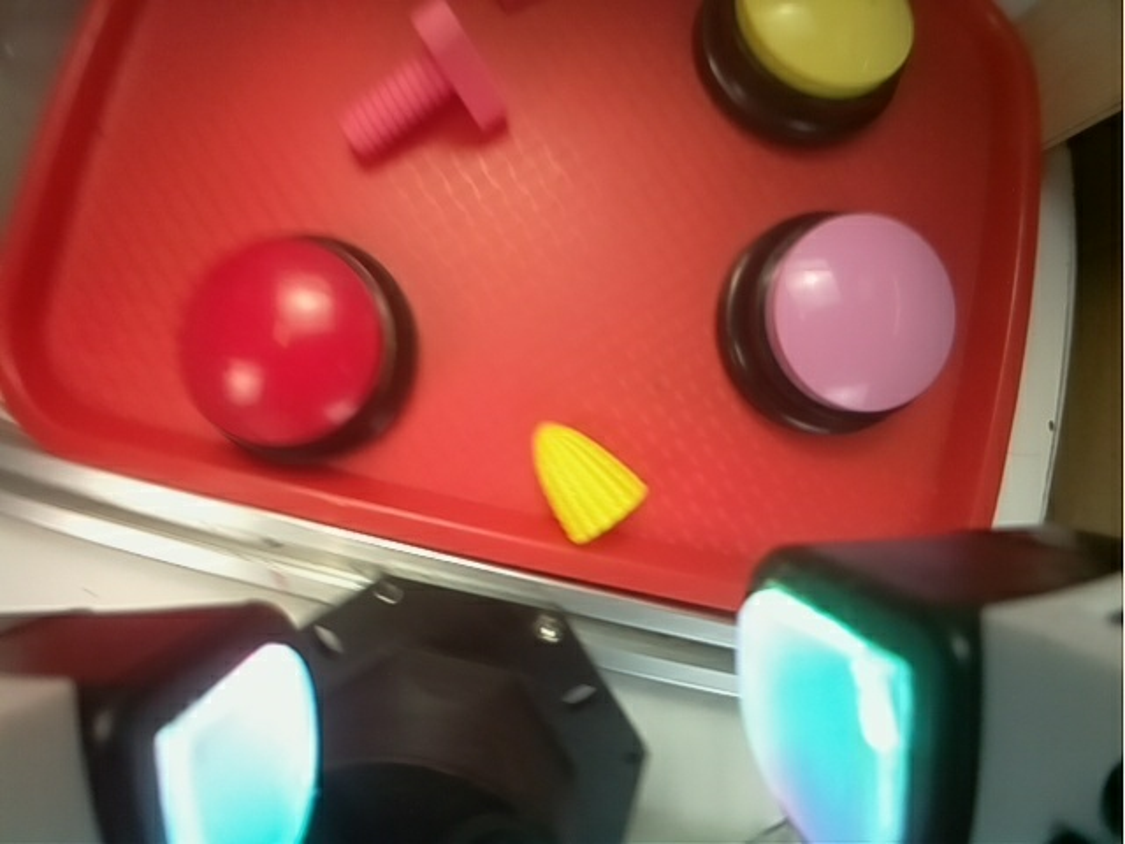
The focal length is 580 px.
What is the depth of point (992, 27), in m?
0.235
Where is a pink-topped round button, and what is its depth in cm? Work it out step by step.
Pixel: (862, 317)
Edges: (859, 215), (859, 412)
Span in the image = 412 - 215 = 197 px
Physical span ≈ 7.6 cm
Depth = focal length * physical span / span in the image = 580 * 7.6 / 197 = 22.4 cm
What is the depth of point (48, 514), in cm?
22.7
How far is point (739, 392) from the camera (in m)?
0.241
